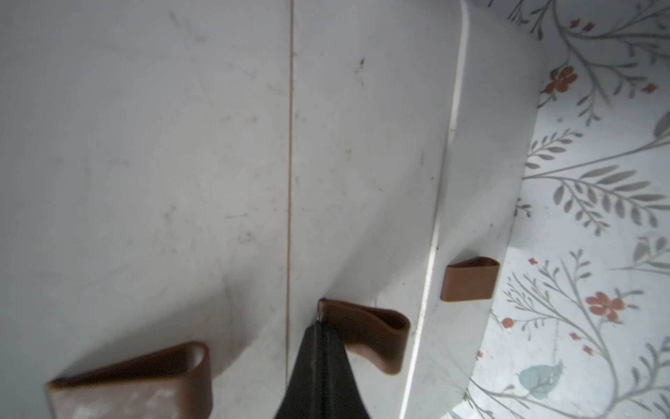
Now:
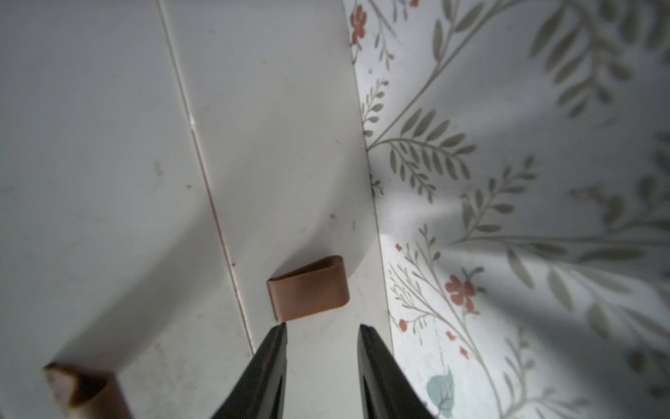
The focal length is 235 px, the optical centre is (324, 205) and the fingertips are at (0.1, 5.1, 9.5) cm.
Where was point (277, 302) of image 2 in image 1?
[446, 285]
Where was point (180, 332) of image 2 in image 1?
[389, 294]
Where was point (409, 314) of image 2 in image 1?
[523, 315]
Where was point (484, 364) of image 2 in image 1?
[610, 360]
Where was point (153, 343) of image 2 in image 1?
[374, 298]
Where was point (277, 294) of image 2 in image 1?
[449, 279]
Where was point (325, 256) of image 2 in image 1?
[478, 256]
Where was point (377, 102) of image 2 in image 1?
[558, 146]
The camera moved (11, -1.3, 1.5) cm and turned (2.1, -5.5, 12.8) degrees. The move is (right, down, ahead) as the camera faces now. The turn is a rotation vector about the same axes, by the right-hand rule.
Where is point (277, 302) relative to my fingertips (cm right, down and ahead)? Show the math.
Match in image 1: (446, 285)
Lens distortion: small
Without the rotation = (446, 285) rotated by (-2.1, 5.5, -12.8) degrees = (495, 266)
Parallax in x = 495 − 277 = 218 px
Pixels from centre = 495 − 324 = 171 px
Depth = (focal length × move right − pixels from centre × move ahead) ÷ parallax = (235 × 11 − 171 × 1.5) ÷ 218 = (2585 − 256.5) ÷ 218 = 2328.5 ÷ 218 = 10.7 cm
Right of the camera ≈ -2.1 cm
Down from the camera ≈ 4.1 cm
From the fingertips = (right, down, depth) − fingertips = (-2.1, 4.1, 10.7) − (0.1, 5.1, 9.5) = (-2.2, -1.0, 1.2) cm
Would closing now pinch that exact spot? maybe
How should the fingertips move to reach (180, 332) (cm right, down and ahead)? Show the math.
Match in image 1: (389, 294)
Lens distortion: small
Without the rotation = (389, 294) rotated by (-2.1, 5.5, -12.8) degrees = (435, 287)
Parallax in x = 435 − 180 = 255 px
Pixels from centre = 435 − 324 = 111 px
Depth = (focal length × move right − pixels from centre × move ahead) ÷ parallax = (235 × 11 − 111 × 1.5) ÷ 255 = (2585 − 166.5) ÷ 255 = 2418.5 ÷ 255 = 9.5 cm
Right of the camera ≈ -5.8 cm
Down from the camera ≈ 4.8 cm
From the fingertips = (right, down, depth) − fingertips = (-5.8, 4.8, 9.5) − (0.1, 5.1, 9.5) = (-5.9, -0.3, 0.0) cm
Would closing now pinch that exact spot? no
